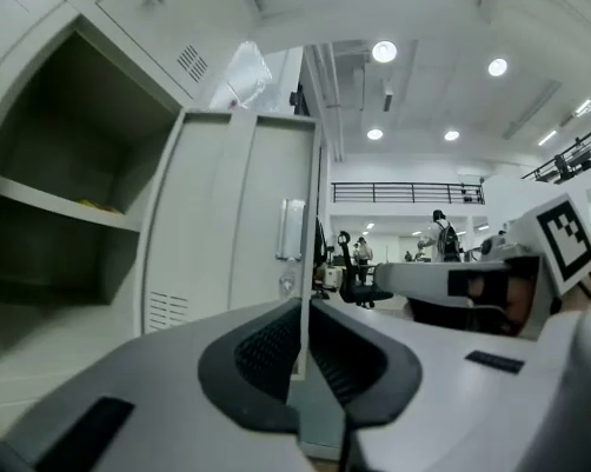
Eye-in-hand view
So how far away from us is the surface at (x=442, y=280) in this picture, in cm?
It's about 10 cm away.
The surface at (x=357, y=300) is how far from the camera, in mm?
That's 1862 mm.
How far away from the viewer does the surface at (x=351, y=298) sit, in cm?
189 cm or so.
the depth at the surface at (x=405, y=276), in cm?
Depth: 11 cm.
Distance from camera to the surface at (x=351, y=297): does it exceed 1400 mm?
yep
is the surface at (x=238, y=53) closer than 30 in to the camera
yep
